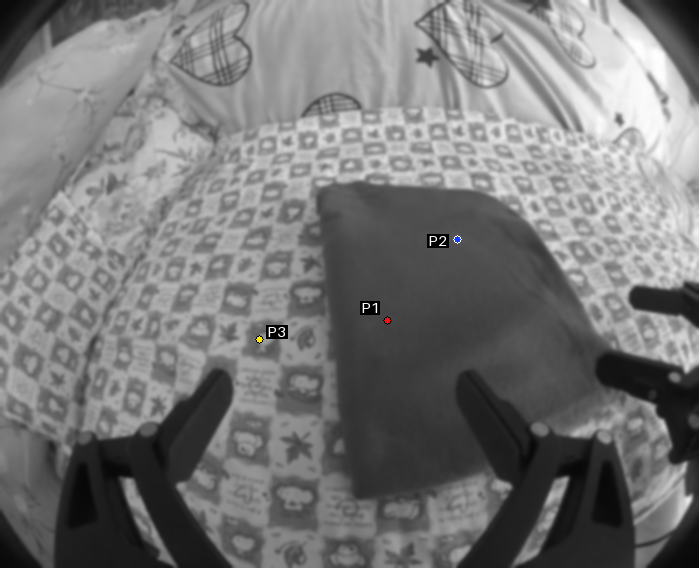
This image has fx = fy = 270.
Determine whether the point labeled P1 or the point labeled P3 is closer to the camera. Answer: The point labeled P1
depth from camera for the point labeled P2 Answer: Around 25cm
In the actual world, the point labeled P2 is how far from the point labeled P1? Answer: Around 11cm
